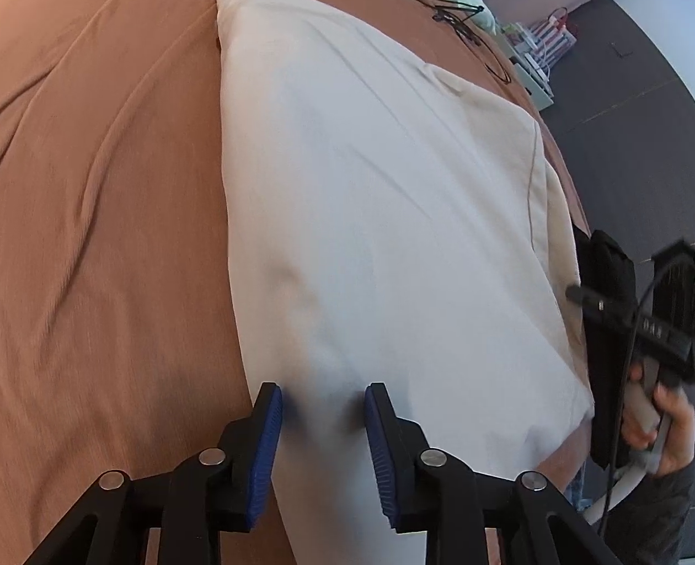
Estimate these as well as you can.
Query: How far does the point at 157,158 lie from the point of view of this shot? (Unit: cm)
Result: 13.0cm
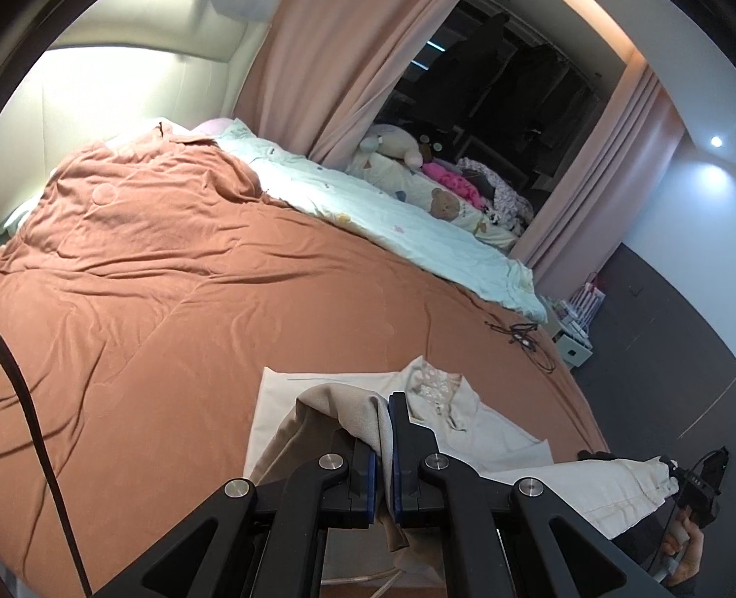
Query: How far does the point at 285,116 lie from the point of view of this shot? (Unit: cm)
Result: 128.8cm
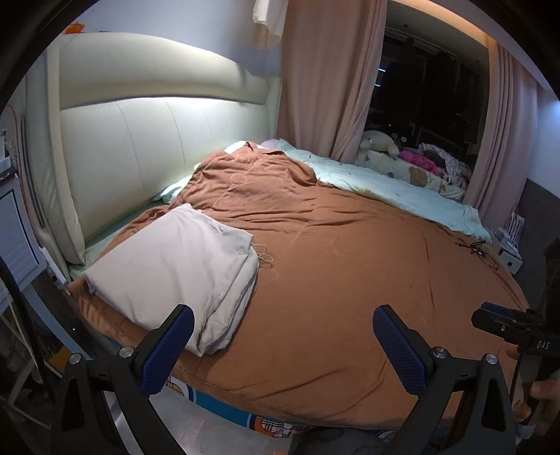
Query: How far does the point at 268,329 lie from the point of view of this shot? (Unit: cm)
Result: 35.7cm
